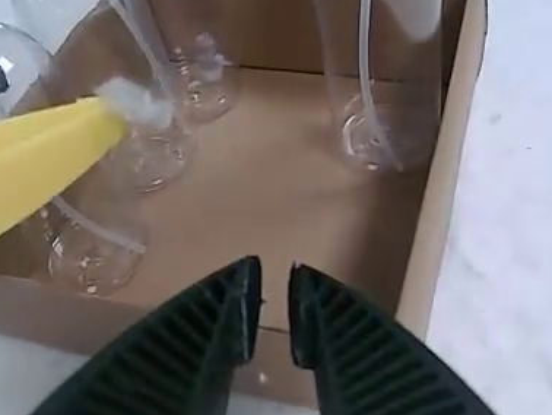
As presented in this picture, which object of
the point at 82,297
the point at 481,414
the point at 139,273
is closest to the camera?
the point at 481,414

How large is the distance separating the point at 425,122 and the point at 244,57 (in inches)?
4.23

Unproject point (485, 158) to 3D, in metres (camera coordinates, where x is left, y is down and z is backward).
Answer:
(-0.085, -0.020, -0.266)

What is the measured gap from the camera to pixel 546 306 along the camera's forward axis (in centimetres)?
22.3

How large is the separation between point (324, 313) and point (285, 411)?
10.7 centimetres

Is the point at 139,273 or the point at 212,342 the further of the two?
the point at 139,273

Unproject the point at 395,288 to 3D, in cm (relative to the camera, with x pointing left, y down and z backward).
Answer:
(-4.2, 2.8, -23.4)

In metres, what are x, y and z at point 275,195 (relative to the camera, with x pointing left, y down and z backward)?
(0.000, -0.005, -0.269)

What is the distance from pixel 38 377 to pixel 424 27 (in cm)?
17.9

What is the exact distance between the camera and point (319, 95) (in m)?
0.299

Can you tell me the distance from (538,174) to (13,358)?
0.209 meters

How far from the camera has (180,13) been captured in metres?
0.263

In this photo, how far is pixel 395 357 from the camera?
0.346 feet

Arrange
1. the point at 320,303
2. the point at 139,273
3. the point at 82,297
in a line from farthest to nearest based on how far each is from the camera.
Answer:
1. the point at 139,273
2. the point at 82,297
3. the point at 320,303

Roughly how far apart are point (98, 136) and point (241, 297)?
0.085 metres

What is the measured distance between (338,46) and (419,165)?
67 mm

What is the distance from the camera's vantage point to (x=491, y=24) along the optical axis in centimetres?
31.6

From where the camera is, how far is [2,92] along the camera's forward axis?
0.183 metres

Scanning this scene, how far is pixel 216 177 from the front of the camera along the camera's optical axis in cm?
28.0

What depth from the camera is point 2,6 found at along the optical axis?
0.402 m

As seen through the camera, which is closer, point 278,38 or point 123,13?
point 123,13

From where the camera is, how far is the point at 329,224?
256 mm

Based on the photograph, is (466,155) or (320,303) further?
(466,155)
